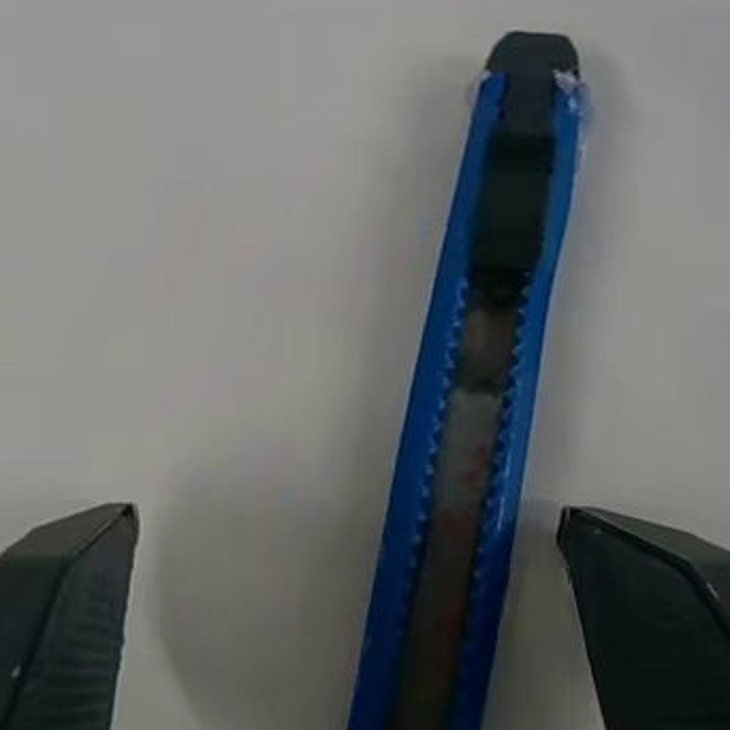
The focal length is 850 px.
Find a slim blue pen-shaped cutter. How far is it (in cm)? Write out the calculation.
Position in the image: (440, 577)
Edges: (393, 485), (517, 507)
Span in the image = √((517 − 393)² + (507 − 485)²) = 126 px
Physical span ≈ 1.5 cm
Depth = focal length × physical span ÷ span in the image = 850 × 1.5 ÷ 126 = 10.1 cm
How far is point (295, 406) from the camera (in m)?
0.119
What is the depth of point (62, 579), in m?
0.074
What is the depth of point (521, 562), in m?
0.108
